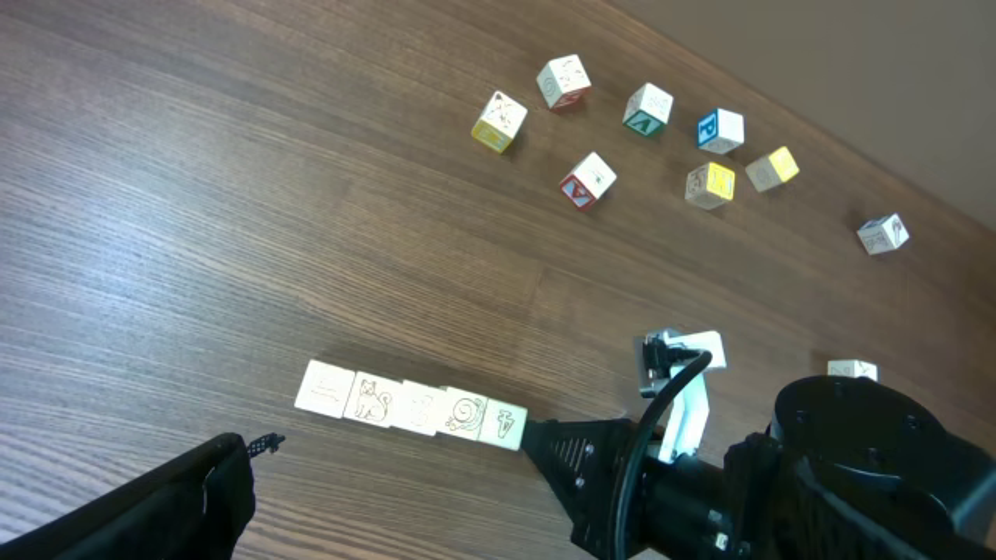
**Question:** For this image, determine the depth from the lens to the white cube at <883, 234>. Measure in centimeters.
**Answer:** 53 cm, roughly.

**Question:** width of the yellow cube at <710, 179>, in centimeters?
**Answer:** Looks like 4 cm.

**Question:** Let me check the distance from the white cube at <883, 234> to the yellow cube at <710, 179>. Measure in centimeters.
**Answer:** The distance is about 23 cm.

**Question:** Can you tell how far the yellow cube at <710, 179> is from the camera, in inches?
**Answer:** Close to 18 in.

